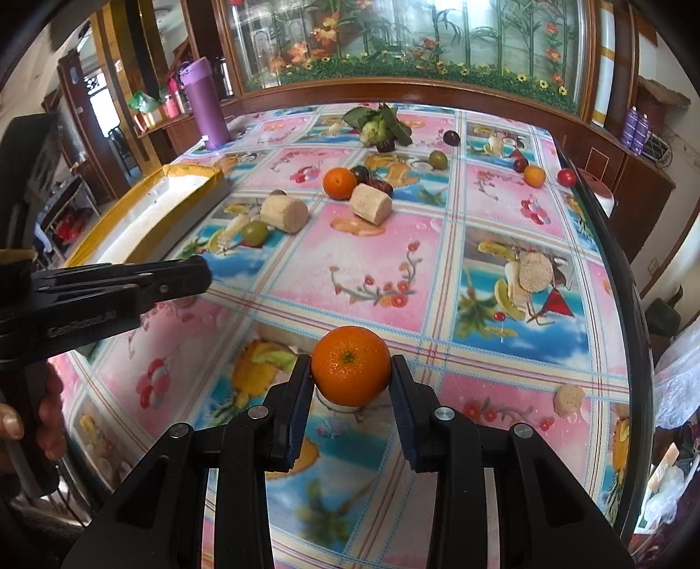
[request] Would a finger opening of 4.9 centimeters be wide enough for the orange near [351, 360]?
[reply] Yes.
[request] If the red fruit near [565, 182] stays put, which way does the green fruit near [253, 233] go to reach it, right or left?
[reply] Right.
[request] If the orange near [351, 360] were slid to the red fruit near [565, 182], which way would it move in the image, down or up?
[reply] Up.
